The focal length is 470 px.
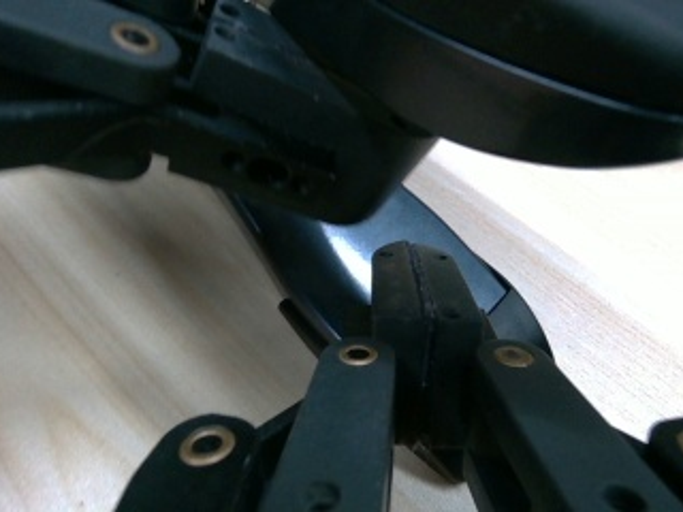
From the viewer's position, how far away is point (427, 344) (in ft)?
0.233

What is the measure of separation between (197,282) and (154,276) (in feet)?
0.040

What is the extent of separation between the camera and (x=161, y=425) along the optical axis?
11.2 centimetres

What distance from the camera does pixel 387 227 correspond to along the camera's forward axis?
125 millimetres

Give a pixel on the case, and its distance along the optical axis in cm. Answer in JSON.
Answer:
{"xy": [361, 248], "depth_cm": 12.1}

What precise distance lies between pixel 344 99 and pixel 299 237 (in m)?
0.064

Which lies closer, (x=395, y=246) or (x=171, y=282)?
(x=395, y=246)

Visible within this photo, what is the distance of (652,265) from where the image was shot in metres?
0.141

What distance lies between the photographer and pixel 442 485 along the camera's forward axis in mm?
107

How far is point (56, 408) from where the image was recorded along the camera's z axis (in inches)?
4.47

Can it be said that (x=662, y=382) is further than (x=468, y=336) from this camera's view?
Yes

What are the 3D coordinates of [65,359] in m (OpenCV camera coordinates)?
(-0.069, 0.026, 0.120)

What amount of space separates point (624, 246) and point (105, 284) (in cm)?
15.7

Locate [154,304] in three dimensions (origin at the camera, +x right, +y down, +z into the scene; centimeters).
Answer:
(-5.0, 1.3, 12.8)

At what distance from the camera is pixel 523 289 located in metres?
0.135

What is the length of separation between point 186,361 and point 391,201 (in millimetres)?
68

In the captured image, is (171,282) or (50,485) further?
(171,282)

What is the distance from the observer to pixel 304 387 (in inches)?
4.64
